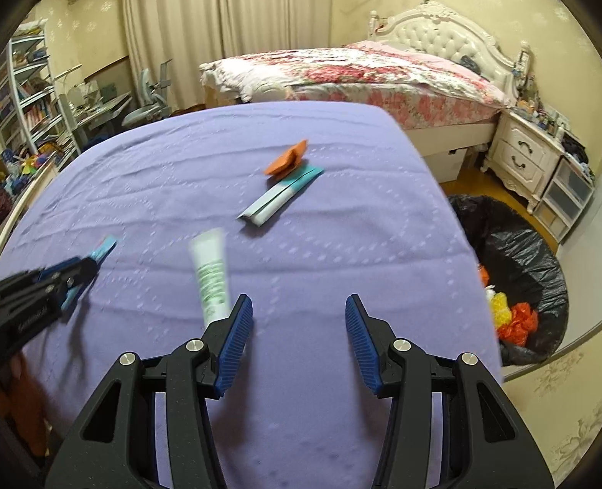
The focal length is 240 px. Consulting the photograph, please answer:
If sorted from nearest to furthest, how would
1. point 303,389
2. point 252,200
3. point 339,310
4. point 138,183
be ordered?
point 303,389, point 339,310, point 252,200, point 138,183

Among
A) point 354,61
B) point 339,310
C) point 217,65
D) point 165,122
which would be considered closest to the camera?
point 339,310

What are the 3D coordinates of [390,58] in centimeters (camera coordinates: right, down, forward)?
(65.5, -134.7, 123.5)

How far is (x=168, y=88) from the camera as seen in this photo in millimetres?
1931

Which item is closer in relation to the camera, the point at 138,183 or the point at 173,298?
the point at 173,298

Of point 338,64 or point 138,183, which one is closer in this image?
point 138,183

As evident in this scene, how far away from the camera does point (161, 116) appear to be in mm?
1756

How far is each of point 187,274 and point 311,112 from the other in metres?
0.30

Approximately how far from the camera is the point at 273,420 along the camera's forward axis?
0.09 meters

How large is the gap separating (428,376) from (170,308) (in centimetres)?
14.0

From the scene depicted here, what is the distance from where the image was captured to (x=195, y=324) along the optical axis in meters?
0.12

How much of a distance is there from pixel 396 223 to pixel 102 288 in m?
0.23

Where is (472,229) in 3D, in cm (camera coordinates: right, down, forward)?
(28.8, -2.4, 32.1)

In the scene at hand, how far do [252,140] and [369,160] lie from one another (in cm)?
14.0

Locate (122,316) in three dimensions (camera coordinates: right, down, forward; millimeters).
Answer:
(-122, 50, 122)

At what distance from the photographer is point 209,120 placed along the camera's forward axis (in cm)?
33.3

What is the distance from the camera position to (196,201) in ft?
0.63

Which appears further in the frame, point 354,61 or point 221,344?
point 354,61

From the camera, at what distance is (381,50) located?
1.52 metres

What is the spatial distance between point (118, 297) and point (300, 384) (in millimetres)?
139

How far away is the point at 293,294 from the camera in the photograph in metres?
0.13

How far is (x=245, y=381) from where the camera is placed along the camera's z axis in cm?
10.2

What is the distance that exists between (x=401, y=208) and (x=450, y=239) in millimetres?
47
